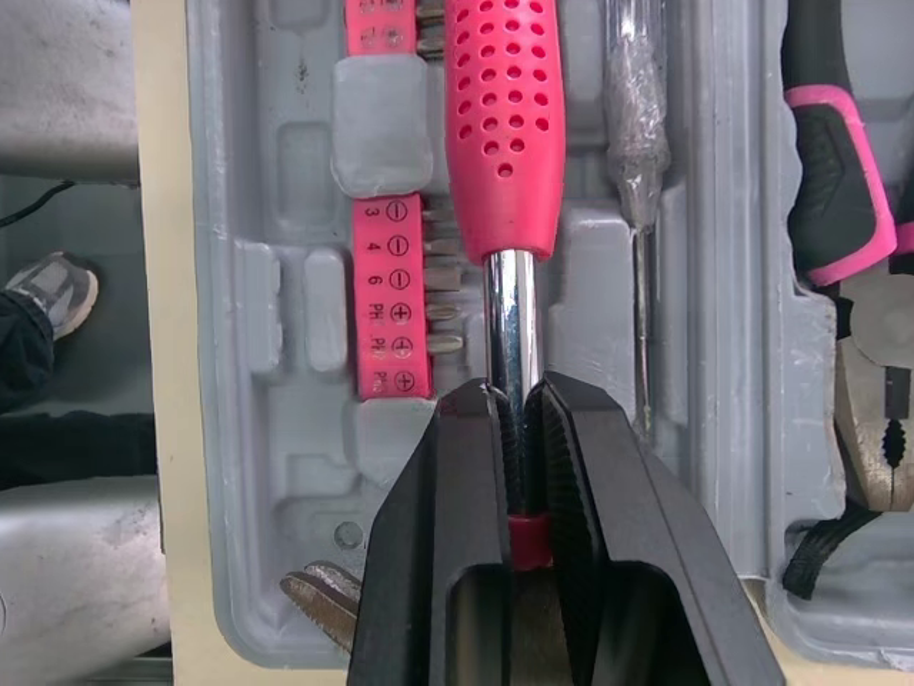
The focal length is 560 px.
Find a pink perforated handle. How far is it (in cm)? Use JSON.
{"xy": [503, 63], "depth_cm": 9.7}
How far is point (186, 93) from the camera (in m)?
0.140
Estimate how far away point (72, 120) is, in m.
0.262
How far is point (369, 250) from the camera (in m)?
0.128
